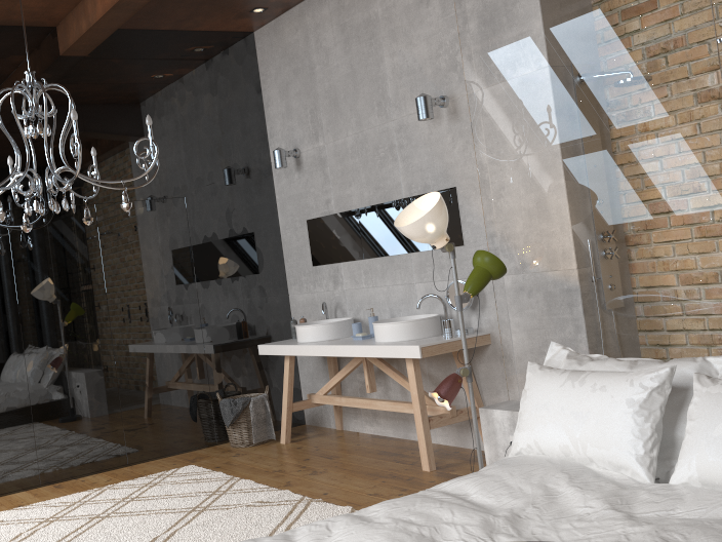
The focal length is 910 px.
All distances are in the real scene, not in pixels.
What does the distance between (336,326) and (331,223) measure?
2.87 feet

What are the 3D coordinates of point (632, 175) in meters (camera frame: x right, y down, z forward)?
(1.15, -0.41, 3.95)

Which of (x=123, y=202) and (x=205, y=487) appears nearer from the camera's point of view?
(x=123, y=202)

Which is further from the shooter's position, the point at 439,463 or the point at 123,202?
the point at 439,463

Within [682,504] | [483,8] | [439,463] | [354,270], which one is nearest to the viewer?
[682,504]

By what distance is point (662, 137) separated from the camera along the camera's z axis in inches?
150

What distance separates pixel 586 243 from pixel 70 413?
4117 mm

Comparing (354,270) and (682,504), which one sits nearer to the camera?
(682,504)

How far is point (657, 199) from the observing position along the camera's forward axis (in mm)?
3860

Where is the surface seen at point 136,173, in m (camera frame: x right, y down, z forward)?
(-1.75, -0.76, 6.99)

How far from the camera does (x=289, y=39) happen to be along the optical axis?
23.7 ft

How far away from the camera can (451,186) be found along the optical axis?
19.2 feet

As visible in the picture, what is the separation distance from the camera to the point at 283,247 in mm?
7676

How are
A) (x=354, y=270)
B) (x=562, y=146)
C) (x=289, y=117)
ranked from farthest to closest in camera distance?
(x=289, y=117) > (x=354, y=270) > (x=562, y=146)

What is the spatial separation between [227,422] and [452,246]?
3.22m

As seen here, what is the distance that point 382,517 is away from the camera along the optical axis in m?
3.21

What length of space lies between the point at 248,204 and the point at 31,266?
1.87 metres

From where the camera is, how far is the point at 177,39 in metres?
7.27

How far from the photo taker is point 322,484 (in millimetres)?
5520

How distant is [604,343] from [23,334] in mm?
4177

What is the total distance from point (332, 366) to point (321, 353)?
84 cm

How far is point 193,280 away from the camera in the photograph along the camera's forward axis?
721 cm

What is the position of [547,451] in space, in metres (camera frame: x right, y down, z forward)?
(0.73, 0.71, 3.65)
